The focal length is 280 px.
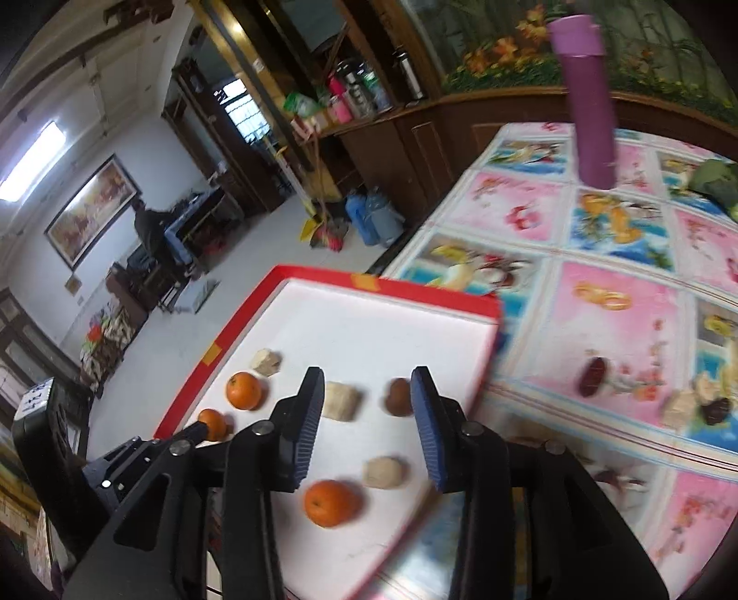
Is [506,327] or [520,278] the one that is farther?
[520,278]

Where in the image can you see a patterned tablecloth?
(614, 259)

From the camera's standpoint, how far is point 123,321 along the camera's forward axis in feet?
9.881

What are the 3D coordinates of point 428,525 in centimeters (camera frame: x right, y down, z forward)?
(3.9, 13.6, 13.4)

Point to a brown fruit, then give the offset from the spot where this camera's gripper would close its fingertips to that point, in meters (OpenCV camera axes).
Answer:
(399, 397), offset (0.021, 0.023, 0.046)

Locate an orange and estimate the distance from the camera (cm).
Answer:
(328, 502), 13.6 cm

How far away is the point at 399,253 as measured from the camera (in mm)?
317

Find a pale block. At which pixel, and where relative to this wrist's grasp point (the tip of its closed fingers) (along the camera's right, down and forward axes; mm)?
(341, 400), offset (-19, 33, 68)

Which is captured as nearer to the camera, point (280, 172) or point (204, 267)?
point (204, 267)

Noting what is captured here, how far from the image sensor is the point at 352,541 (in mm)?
137

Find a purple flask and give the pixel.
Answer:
(588,93)

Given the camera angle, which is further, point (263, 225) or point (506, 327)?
point (263, 225)

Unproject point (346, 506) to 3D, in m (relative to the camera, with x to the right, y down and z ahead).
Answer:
(-0.011, 0.119, 0.137)

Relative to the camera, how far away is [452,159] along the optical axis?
128.7cm

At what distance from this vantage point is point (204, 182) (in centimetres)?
405.0

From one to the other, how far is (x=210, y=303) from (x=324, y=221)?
1377 millimetres

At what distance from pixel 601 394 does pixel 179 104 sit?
4.928 m

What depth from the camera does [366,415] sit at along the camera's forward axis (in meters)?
0.196

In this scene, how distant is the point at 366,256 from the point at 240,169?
8.180ft

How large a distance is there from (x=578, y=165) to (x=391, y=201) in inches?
57.31

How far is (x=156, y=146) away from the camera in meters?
3.246

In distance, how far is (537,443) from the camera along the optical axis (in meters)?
0.139
